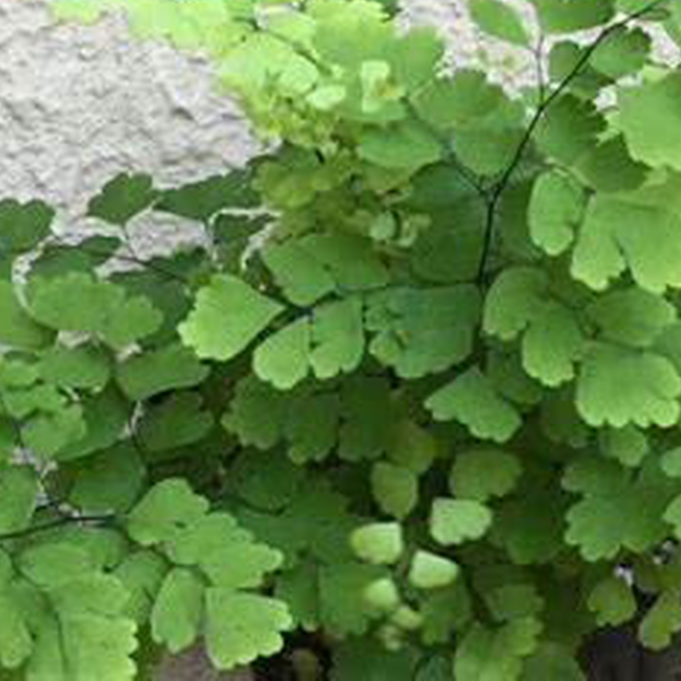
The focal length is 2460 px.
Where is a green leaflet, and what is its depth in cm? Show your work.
Pixel: (226, 317)
Endpoints: (185, 343), (261, 293)
Size in the image = sqrt((261 - 185)^2 + (343 - 293)^2) = 91 px
True size: about 1.6 cm
Distance = focal length * true size / size in the image = 2460 * 1.6 / 91 = 43.3 cm
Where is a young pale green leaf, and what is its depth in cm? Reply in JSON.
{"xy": [632, 246], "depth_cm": 40.3}
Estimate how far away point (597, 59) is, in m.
0.410
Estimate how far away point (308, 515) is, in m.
0.434
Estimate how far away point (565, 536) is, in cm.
42.6
